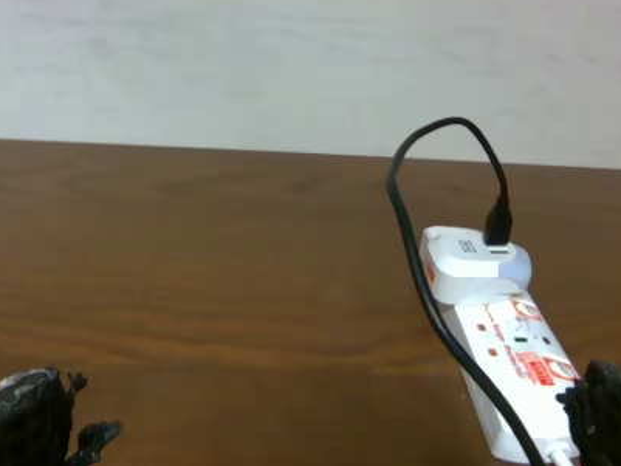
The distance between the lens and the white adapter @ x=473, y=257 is 13.1in.
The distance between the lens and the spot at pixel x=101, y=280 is 15.1in.
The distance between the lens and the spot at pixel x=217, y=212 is 18.9in.
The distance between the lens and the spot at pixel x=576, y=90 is 23.1in.
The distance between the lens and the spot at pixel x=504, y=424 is 10.5in.
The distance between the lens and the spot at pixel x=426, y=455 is 10.6in.
